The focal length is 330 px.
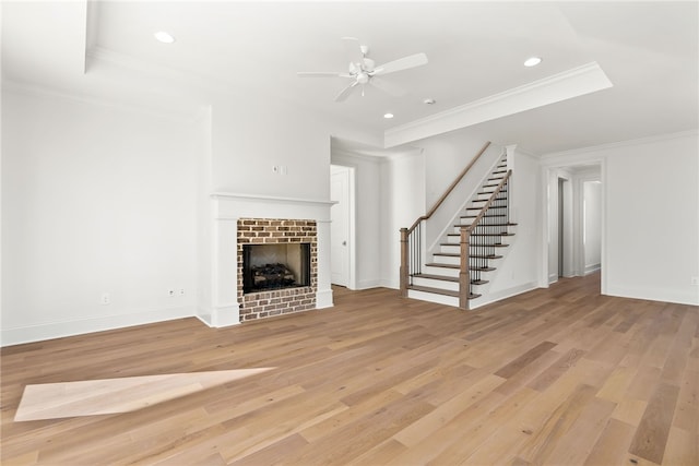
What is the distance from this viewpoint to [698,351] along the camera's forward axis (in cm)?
304

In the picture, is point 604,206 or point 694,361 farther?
point 604,206

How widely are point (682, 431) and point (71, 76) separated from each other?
211 inches

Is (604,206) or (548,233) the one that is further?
(548,233)

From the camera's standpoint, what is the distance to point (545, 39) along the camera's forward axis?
2.88 metres

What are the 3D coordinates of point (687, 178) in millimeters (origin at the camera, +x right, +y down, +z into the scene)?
(5083, -821, 5027)

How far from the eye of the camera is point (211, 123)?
3895 millimetres

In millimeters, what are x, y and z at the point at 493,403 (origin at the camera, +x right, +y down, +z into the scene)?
(922, 1094, 2146)

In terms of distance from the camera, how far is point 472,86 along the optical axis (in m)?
3.88

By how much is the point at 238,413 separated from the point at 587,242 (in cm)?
926

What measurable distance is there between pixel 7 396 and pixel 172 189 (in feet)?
8.41

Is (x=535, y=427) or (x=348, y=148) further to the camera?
(x=348, y=148)

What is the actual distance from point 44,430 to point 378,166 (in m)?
5.80

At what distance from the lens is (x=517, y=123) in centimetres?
457

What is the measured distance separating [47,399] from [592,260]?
10.5 meters

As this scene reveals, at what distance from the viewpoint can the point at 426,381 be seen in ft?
8.05

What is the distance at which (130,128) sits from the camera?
3947 mm

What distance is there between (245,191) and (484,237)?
3.96 meters

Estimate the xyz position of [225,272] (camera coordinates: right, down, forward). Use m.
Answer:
(-1.46, 0.46, 3.93)

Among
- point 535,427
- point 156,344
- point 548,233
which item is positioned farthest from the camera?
point 548,233

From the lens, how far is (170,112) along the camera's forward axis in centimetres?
413

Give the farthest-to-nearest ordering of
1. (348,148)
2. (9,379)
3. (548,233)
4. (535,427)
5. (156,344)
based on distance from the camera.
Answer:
(548,233)
(348,148)
(156,344)
(9,379)
(535,427)

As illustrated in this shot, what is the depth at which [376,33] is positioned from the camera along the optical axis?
2809 millimetres
